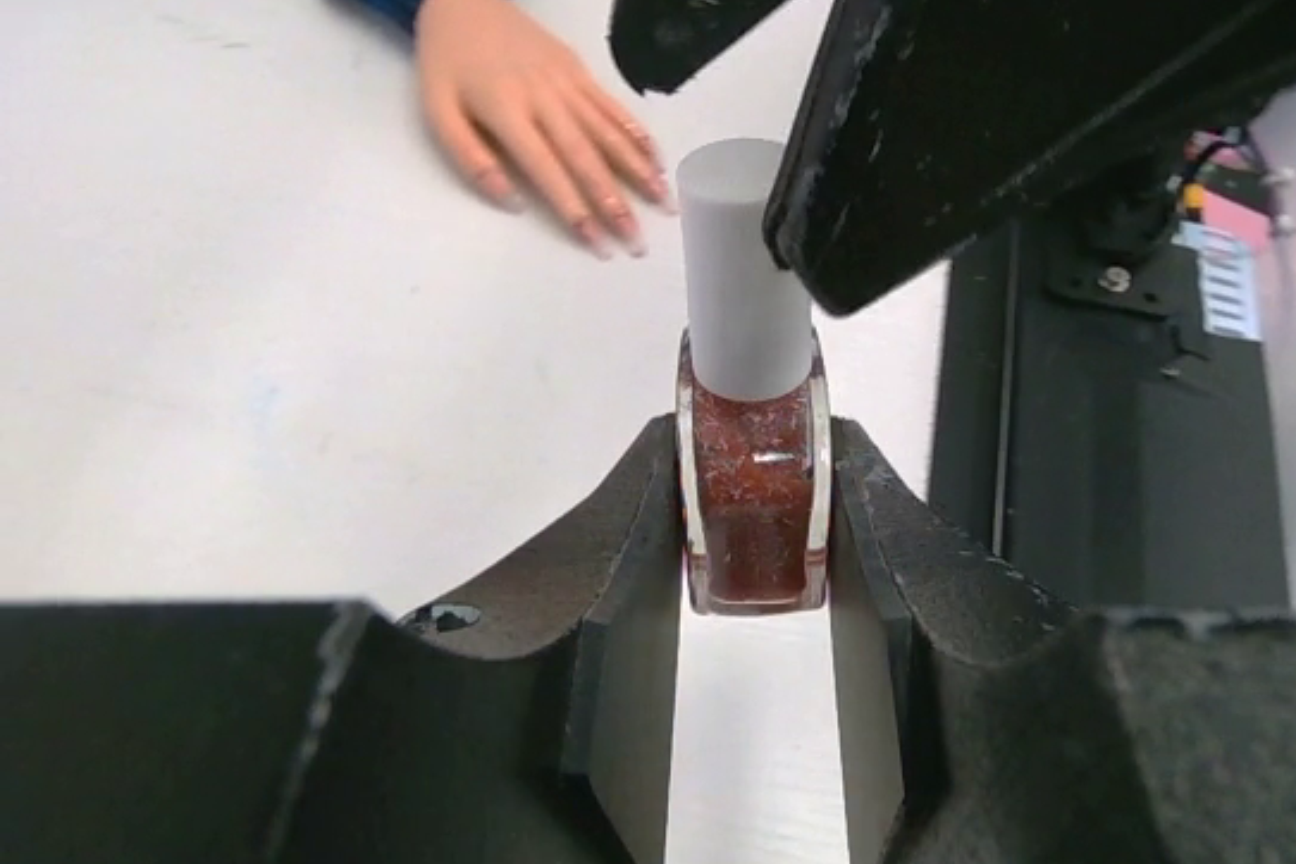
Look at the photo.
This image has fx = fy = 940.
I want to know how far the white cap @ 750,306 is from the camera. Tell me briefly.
Roughly 11.3 centimetres from the viewpoint.

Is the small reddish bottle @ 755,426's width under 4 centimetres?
yep

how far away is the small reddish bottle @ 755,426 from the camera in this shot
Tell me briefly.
Depth: 12.4 centimetres.

